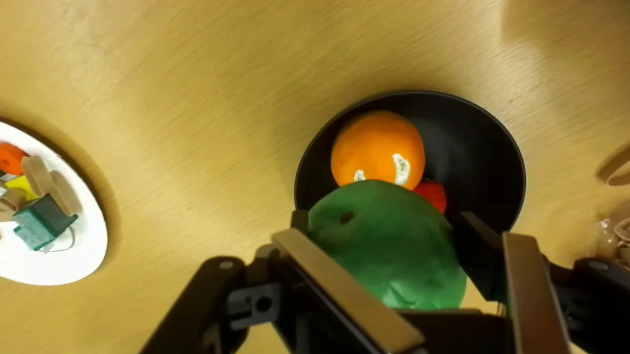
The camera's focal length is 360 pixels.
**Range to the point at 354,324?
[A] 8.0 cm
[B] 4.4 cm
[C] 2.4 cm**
A

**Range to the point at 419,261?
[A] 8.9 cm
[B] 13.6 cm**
B

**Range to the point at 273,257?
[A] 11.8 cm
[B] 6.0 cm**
A

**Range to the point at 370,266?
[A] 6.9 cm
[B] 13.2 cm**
B

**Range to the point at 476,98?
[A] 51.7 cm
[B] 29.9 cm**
B

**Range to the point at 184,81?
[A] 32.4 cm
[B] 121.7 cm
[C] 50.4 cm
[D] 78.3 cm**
A

